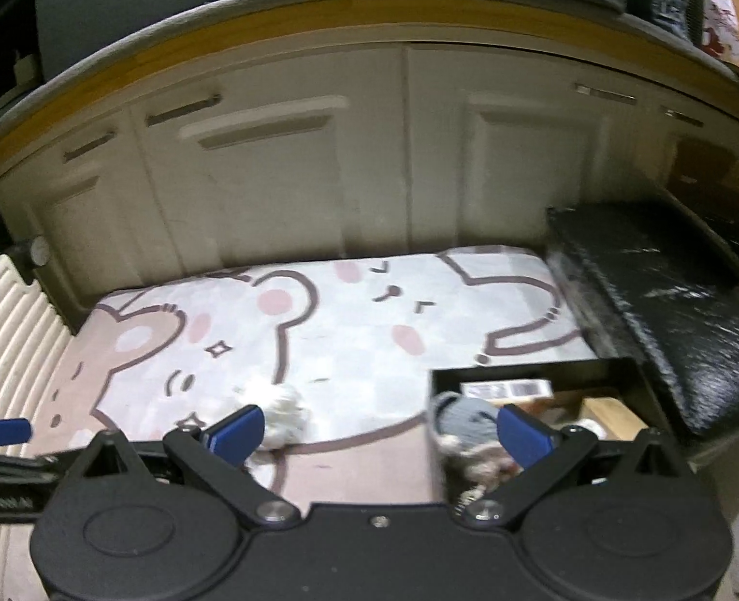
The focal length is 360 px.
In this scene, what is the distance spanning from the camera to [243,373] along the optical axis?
1.222 ft

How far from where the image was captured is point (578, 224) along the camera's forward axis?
0.41m

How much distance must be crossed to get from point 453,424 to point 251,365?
0.784 ft

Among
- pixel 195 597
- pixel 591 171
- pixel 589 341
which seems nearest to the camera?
pixel 195 597

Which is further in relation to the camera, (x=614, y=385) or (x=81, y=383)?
(x=81, y=383)

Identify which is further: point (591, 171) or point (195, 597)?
point (591, 171)

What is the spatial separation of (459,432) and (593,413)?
0.14 metres

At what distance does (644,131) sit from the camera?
0.38m

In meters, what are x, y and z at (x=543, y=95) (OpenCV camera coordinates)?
(0.215, -0.263, 0.365)

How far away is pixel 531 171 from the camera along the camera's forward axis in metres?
0.44

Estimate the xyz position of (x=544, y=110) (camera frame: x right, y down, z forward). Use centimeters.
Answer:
(22.0, -24.8, 37.9)

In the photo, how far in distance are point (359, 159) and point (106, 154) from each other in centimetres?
36.6

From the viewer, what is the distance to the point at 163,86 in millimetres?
335

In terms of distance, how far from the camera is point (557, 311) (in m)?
0.41

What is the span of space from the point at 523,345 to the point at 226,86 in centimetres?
46.0

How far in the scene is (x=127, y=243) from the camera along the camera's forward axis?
48.4 cm

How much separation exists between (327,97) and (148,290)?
1.313ft

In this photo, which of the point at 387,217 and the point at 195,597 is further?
the point at 387,217

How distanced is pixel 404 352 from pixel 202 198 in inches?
13.51

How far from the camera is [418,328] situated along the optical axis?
40.6cm

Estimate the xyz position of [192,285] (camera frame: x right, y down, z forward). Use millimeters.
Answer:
(-266, -25, 497)

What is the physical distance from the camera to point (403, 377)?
357mm

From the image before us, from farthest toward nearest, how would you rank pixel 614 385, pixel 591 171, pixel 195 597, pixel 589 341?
pixel 591 171
pixel 589 341
pixel 614 385
pixel 195 597
